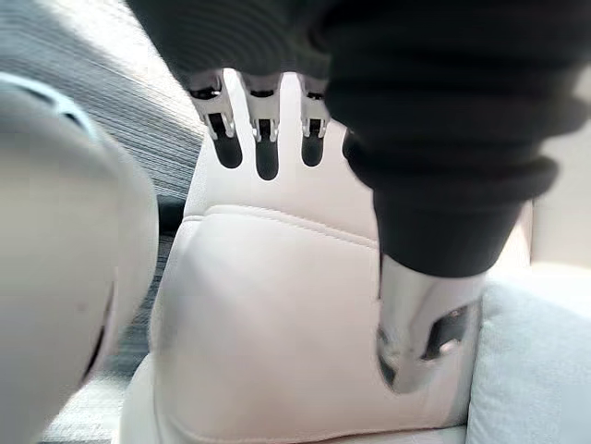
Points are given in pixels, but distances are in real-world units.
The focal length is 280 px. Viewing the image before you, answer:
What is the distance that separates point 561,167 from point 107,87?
2.756 ft

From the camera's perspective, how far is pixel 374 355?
24.8 cm

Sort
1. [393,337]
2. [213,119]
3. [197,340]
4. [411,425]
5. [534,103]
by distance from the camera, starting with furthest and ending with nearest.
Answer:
[411,425]
[197,340]
[213,119]
[393,337]
[534,103]

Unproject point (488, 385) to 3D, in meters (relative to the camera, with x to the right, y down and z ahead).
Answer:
(0.230, 0.192, 0.345)

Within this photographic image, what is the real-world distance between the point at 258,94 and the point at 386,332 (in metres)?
0.104

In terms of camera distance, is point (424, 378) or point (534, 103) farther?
point (424, 378)

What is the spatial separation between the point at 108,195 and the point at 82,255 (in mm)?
43

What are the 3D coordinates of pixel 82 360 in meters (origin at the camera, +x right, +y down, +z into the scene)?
(-0.135, 0.080, 0.172)

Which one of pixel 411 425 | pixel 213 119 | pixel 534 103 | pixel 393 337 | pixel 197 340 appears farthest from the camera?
pixel 411 425

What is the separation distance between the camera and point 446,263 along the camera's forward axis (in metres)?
0.063

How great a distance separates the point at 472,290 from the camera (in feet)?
0.229

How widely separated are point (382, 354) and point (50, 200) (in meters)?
0.180

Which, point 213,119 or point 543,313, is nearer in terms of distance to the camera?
point 213,119

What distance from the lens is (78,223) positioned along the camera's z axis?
16.2 centimetres

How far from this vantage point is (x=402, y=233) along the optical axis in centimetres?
6.4

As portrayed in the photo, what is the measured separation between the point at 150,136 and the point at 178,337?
441 millimetres

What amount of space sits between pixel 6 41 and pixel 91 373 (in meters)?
0.542

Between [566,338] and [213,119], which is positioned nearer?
[213,119]

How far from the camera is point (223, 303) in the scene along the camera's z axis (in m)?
0.210

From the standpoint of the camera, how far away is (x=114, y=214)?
0.189 m

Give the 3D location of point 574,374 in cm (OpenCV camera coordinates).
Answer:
(29.0, 15.4, 29.4)

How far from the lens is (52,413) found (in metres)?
0.134

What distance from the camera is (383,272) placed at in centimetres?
7.5
